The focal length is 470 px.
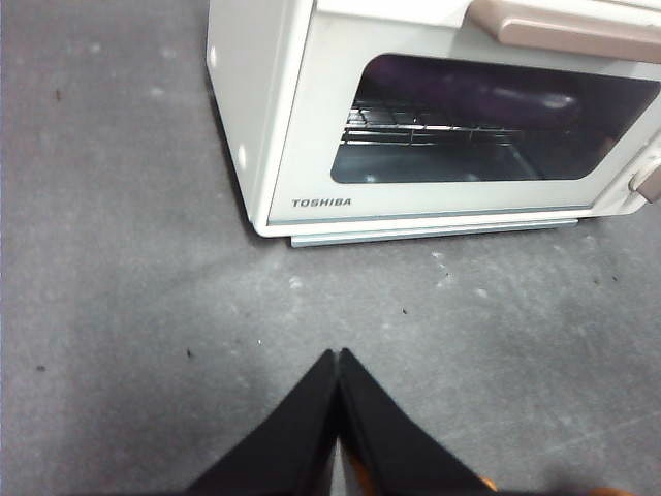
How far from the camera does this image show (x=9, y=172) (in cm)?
32.2

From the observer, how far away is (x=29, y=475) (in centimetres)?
21.3

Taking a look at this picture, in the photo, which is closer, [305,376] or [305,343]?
[305,376]

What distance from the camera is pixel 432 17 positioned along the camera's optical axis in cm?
21.7

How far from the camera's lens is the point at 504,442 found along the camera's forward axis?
0.946ft

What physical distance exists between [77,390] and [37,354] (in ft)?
0.100

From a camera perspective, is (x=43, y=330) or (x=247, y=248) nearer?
(x=43, y=330)

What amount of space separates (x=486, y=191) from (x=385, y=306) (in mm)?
115

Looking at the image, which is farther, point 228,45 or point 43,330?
point 228,45

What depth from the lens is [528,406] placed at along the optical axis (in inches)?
12.21

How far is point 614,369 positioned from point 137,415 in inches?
12.83

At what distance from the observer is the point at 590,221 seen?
0.470m

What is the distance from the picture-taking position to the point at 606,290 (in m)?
0.406

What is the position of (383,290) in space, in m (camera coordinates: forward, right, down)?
(0.341, 0.033, 0.031)

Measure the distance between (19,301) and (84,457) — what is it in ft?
0.328

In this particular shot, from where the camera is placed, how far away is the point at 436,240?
39.2 cm

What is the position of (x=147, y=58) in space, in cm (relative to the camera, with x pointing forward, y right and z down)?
(45.3, -18.4, -18.3)
